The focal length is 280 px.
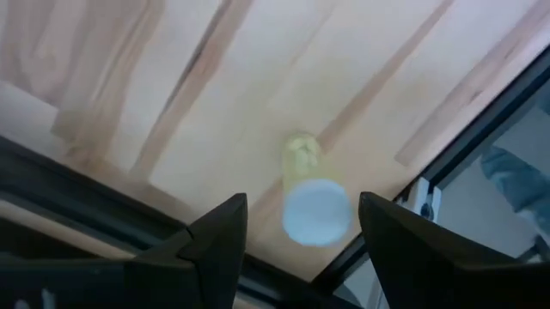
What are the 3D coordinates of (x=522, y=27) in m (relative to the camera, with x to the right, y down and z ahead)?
(0.118, -0.063, 0.133)

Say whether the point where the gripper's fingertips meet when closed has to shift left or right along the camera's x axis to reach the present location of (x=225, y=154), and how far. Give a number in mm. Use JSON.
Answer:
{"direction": "left", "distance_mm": 39}

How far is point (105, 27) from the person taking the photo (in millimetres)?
125

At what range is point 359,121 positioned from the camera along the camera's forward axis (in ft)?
0.493

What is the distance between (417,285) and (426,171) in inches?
4.42

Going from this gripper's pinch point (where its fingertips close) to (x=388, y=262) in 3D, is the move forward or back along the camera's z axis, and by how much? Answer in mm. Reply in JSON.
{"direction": "back", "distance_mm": 26}

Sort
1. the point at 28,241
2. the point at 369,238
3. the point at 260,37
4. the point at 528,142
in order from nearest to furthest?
1. the point at 369,238
2. the point at 260,37
3. the point at 28,241
4. the point at 528,142

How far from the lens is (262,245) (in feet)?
0.607

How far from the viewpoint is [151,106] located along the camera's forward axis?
0.466 ft

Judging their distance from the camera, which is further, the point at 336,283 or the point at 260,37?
the point at 336,283

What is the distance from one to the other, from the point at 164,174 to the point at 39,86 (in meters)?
0.073

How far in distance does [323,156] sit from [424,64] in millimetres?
69

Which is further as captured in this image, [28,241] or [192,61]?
[28,241]

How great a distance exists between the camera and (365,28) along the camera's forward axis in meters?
0.130

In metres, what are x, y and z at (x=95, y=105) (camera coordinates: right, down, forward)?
(-0.093, -0.027, 0.140)

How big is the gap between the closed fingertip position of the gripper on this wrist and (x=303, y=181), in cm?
1.9

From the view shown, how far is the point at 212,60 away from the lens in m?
0.134

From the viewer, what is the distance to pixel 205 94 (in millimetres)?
141

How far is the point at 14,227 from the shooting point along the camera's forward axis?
15.8cm

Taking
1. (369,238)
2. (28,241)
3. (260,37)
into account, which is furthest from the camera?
(28,241)

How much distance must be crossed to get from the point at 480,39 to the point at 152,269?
169mm

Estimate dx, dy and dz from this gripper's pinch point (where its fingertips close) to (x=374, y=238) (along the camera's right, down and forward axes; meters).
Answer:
(0.022, 0.008, -0.017)

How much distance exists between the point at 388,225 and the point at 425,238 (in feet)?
0.050

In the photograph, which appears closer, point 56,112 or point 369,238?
point 369,238

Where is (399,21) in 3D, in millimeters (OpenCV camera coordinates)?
(57, -64, 129)

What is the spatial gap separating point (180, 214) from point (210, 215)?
3.90 inches

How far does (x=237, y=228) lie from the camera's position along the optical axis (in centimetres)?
8.7
